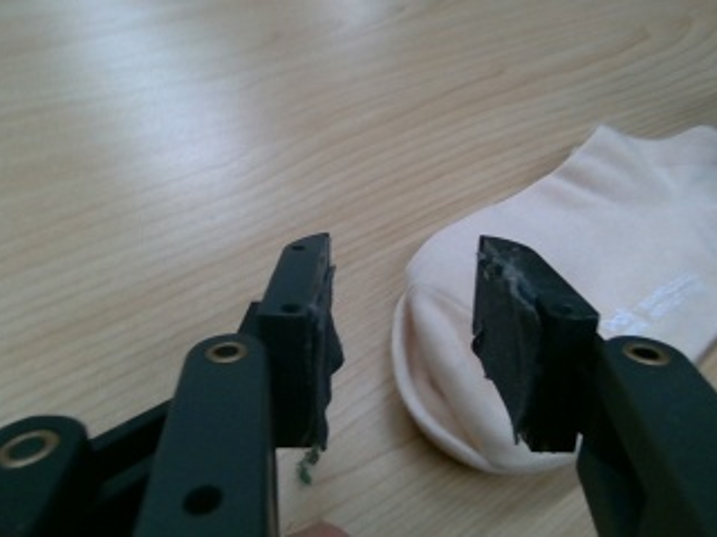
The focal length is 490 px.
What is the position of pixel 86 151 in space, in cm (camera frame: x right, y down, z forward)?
(-11.4, -4.9, 20.2)

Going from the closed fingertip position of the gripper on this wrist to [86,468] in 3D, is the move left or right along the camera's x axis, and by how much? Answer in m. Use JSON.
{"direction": "left", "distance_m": 0.042}

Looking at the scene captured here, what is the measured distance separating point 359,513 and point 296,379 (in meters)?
0.062

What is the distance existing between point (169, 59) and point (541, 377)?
10.00 inches

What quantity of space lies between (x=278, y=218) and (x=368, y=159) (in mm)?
52

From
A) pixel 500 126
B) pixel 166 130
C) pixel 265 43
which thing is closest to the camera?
pixel 166 130

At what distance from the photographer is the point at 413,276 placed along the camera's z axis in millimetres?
157

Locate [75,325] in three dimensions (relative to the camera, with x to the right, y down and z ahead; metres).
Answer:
(-0.087, 0.018, 0.148)

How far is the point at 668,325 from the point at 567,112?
0.136 metres

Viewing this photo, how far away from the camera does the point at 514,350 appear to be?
0.275 ft

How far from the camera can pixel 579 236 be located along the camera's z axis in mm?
177

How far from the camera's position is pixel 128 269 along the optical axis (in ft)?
0.537

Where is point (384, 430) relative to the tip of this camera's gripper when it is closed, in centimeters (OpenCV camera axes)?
(-0.2, 3.7, 2.1)

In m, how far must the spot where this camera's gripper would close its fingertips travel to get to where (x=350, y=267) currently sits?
0.060

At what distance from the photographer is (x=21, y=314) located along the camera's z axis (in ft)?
0.491

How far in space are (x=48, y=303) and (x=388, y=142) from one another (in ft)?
0.486

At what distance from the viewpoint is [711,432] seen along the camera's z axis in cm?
5.5

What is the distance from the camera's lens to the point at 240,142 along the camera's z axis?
21.3 cm

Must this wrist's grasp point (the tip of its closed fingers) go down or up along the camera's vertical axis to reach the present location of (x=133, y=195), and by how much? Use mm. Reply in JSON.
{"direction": "up", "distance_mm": 36}

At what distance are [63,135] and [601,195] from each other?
0.736ft

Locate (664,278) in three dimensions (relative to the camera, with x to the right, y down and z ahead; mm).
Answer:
(107, 4, 169)

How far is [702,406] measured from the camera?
0.060 m

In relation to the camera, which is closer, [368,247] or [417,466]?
[417,466]

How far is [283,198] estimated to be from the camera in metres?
0.192

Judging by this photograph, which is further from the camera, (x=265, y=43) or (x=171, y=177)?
(x=265, y=43)

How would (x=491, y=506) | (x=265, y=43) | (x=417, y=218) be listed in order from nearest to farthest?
(x=491, y=506) → (x=417, y=218) → (x=265, y=43)
